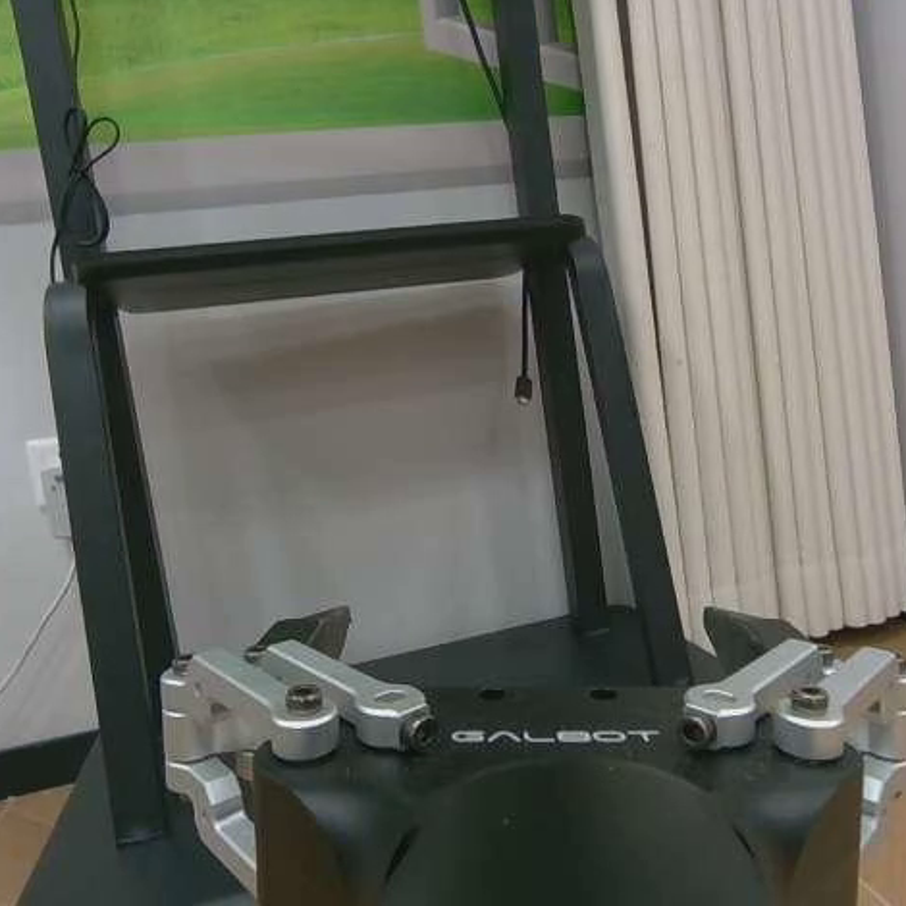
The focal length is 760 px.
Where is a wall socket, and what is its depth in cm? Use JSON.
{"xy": [41, 452], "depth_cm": 90.2}
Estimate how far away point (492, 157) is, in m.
1.015
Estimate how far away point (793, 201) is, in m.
0.963
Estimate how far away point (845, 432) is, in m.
1.007
